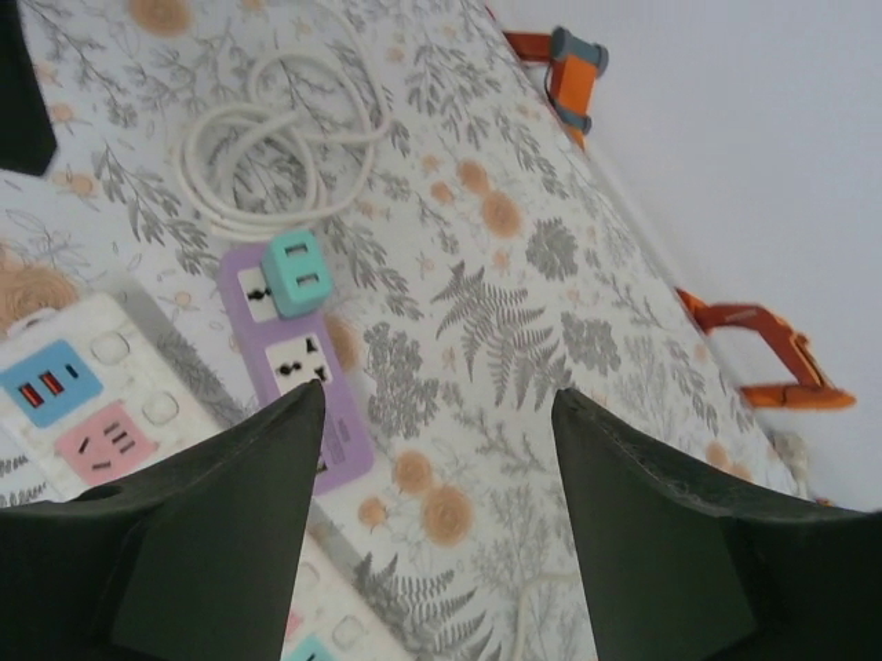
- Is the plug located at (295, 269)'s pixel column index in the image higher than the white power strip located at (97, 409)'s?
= yes
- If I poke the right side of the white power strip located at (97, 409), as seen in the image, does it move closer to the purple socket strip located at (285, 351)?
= no
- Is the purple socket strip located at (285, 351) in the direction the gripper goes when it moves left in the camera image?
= yes
